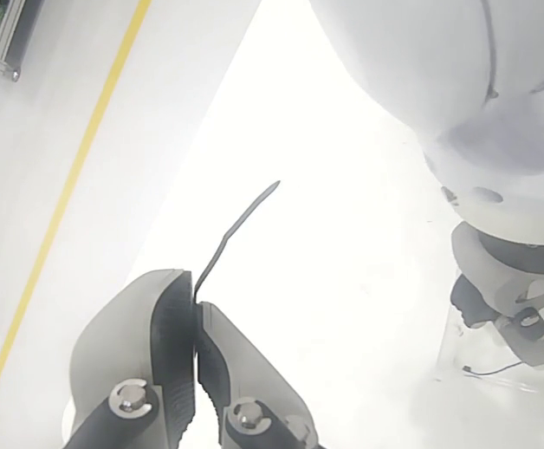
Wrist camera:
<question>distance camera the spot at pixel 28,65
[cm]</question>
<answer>266.0 centimetres</answer>
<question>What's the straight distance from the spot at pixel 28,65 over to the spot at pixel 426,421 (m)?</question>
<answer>3.119 metres</answer>
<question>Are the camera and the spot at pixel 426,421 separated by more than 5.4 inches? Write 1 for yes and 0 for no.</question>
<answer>1</answer>
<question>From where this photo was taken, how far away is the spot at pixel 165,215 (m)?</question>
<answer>0.564 metres</answer>
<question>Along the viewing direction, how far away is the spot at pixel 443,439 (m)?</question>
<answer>0.323 metres</answer>
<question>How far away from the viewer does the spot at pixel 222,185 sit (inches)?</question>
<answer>20.5 inches</answer>
